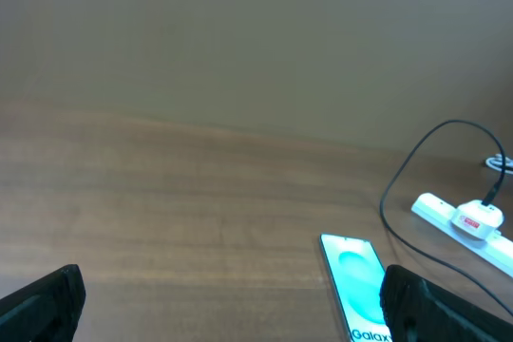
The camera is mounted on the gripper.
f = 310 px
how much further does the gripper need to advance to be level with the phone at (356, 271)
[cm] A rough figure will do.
I'd say 19 cm.

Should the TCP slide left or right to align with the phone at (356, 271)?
Right, no doubt.

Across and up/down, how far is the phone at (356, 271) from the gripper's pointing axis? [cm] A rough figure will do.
Move 14 cm to the right and 18 cm down.

